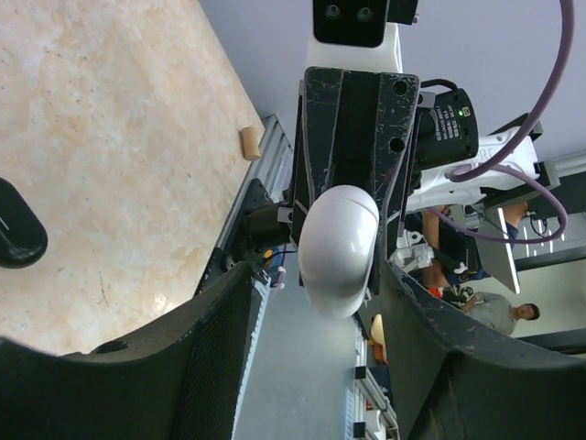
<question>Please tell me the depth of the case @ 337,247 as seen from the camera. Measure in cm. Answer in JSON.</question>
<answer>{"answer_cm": 12.6}</answer>
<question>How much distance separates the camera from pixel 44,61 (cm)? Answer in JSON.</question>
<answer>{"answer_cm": 34.9}</answer>
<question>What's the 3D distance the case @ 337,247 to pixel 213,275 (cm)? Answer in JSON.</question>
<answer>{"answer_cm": 39.1}</answer>
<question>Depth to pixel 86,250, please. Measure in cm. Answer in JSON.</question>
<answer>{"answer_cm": 34.1}</answer>
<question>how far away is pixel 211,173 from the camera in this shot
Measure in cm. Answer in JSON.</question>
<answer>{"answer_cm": 54.9}</answer>
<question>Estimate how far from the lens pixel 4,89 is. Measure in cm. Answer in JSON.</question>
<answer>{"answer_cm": 31.1}</answer>
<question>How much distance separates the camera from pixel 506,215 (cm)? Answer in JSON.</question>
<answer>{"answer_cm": 99.8}</answer>
